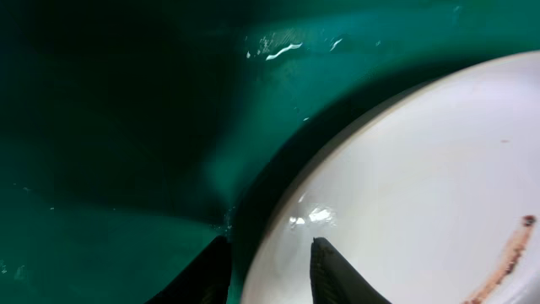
> Identify whether the white plate seen at <405, 169> is left or right of the gripper in the image.
[1] left
[2] right
[2]
> The white plate seen at <405, 169>: how far above or below the gripper axis, as the wrist camera sees it?
[1] down 2.0 cm
[2] up 2.0 cm
[2]
> How much approach distance remains between the fingertips and the white plate seen at <405, 169>?
[1] 4.1 cm
[2] 2.1 cm
[2]
